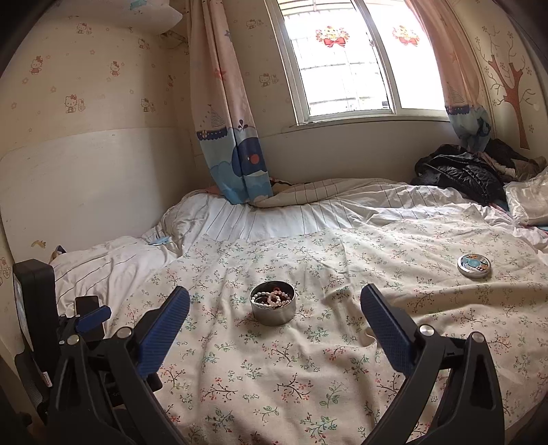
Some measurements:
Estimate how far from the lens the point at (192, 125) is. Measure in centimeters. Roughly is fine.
129 cm

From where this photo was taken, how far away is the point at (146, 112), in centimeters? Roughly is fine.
94 cm

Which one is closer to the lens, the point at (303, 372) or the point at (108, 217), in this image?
the point at (303, 372)

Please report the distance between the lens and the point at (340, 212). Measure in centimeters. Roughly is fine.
90 cm

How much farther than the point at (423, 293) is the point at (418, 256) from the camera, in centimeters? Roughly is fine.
13 cm

